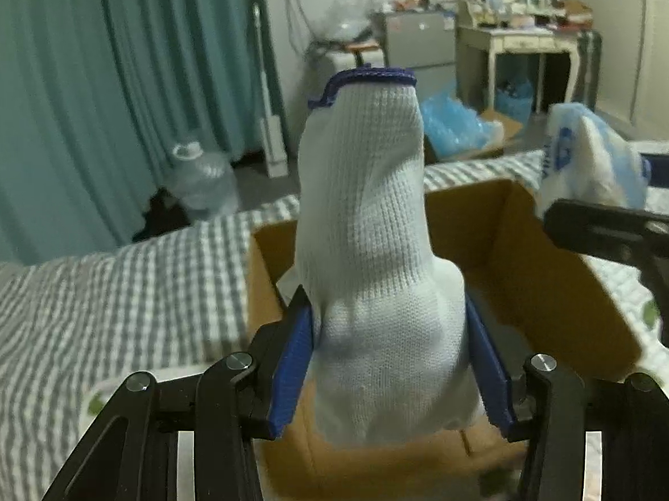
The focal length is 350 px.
| the white sock at (392, 374) grip opening | 4.0 cm. |
| distance from camera to the cardboard box at (537, 287) | 26.3 cm. |
| depth to the white sock at (392, 374) | 8.8 cm. |
